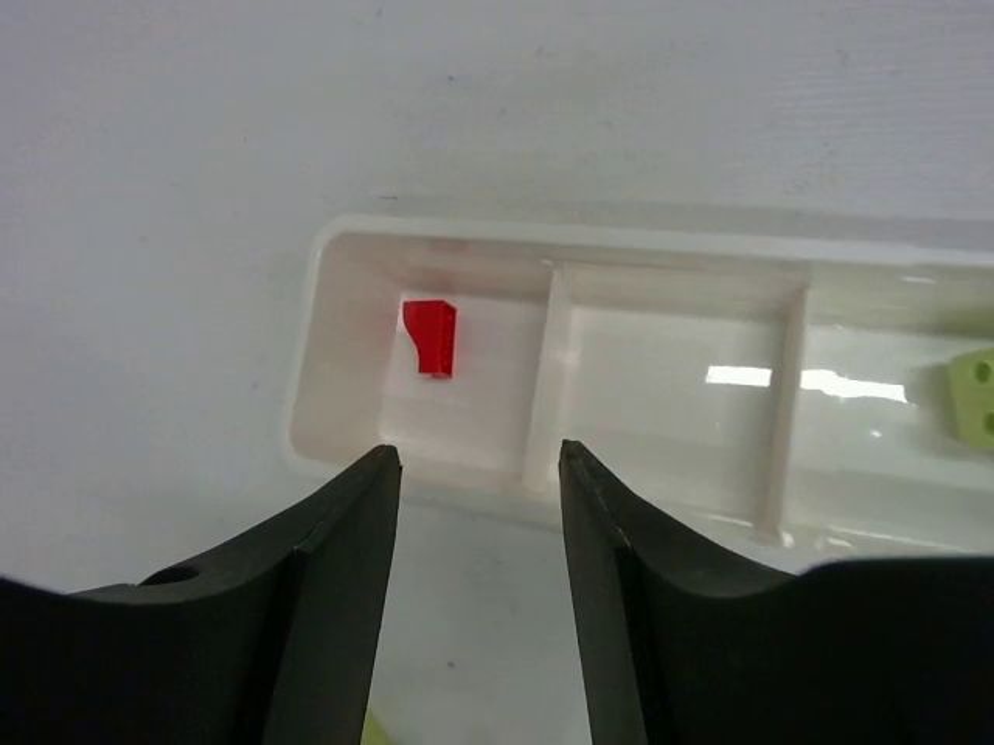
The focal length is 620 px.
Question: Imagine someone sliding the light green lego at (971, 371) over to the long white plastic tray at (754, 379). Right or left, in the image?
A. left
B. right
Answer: A

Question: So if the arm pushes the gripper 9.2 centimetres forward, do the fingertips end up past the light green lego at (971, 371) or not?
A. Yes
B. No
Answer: A

